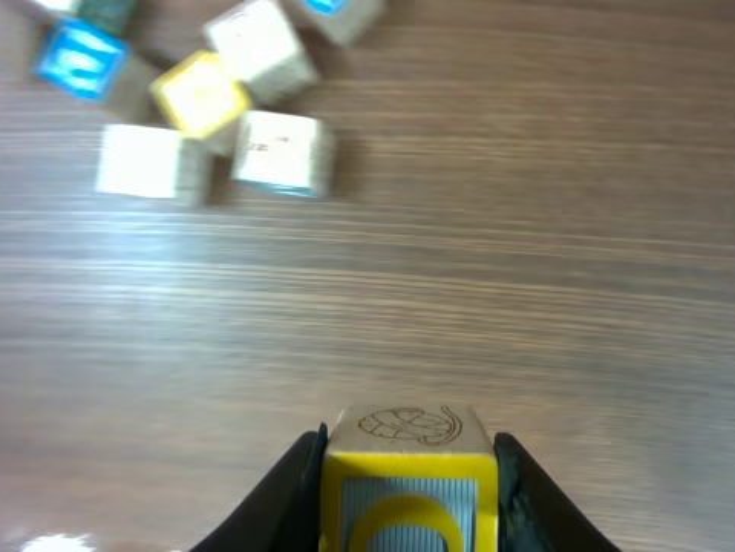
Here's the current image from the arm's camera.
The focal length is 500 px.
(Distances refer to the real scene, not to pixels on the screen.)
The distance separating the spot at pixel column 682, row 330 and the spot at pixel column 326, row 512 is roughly 20.2 cm.
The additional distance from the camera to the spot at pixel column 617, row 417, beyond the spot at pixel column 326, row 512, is 13.8 cm.
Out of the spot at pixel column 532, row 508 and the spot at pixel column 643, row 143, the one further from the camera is the spot at pixel column 643, row 143.
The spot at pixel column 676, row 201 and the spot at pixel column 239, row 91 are 20.4 cm apart.
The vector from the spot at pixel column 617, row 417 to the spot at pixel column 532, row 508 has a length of 18.4 cm.
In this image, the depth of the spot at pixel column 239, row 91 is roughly 22.2 cm.
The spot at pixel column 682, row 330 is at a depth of 21.6 cm.
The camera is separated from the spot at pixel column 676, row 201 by 21.7 cm.
